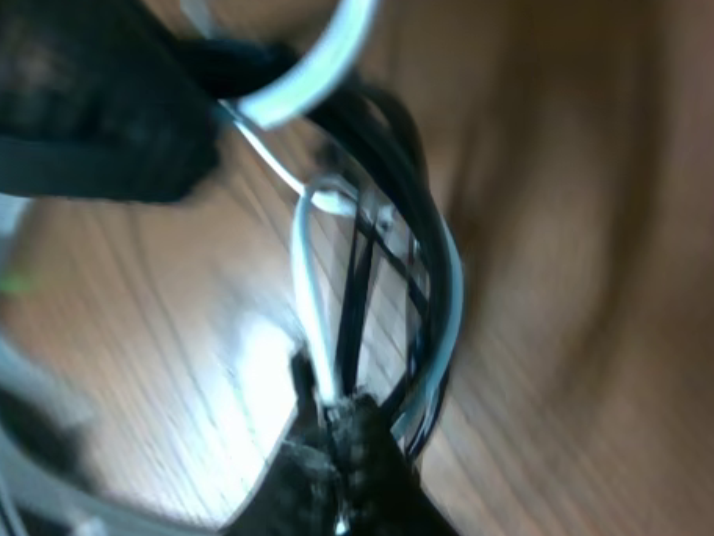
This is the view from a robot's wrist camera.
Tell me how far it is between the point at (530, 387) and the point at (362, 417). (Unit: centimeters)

13 centimeters

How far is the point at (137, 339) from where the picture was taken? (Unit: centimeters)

27 centimeters

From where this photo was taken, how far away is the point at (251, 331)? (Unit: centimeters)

24 centimeters

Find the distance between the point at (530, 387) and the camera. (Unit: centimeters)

20 centimeters

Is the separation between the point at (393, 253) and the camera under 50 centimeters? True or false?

True

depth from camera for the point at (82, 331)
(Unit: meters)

0.28 meters

